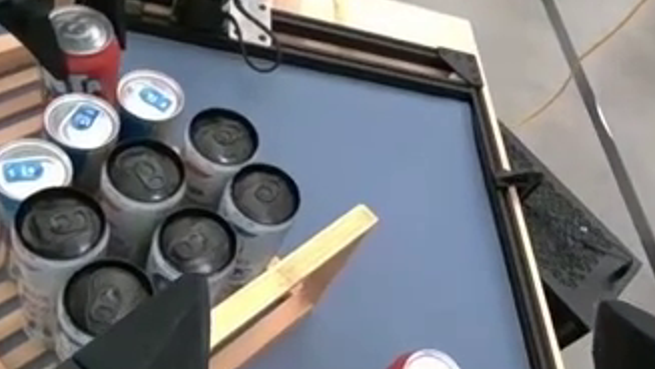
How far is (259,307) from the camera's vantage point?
1.363 feet

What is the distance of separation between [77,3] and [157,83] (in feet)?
0.41

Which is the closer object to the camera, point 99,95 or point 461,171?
point 99,95

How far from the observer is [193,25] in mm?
769

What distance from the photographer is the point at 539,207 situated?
1.24 meters

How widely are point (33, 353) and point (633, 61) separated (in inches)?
118.15

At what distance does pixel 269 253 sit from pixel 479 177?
1.326 feet

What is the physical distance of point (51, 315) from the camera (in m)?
0.45

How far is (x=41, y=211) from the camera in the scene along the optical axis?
426 mm

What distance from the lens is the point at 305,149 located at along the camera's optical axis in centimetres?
75.1

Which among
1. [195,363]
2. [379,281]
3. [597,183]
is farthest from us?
[597,183]

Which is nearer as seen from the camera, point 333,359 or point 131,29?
point 333,359

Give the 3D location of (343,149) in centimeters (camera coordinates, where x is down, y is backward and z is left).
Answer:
(-4.1, -77.0, -2.0)

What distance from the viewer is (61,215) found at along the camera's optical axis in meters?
0.43

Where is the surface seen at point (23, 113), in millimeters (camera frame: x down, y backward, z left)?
(-68, -646, 293)

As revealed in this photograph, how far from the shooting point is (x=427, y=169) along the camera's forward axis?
798 mm

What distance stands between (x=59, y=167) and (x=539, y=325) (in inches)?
19.92

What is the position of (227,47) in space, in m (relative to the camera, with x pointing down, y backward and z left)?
(-0.163, -0.789, 0.118)

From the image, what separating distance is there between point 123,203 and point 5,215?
8.4 centimetres

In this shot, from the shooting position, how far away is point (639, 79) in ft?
9.29

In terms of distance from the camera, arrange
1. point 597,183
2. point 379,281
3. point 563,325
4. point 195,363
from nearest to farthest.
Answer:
point 195,363
point 379,281
point 563,325
point 597,183

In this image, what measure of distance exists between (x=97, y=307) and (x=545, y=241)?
96.6 cm

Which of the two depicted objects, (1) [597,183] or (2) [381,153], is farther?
(1) [597,183]
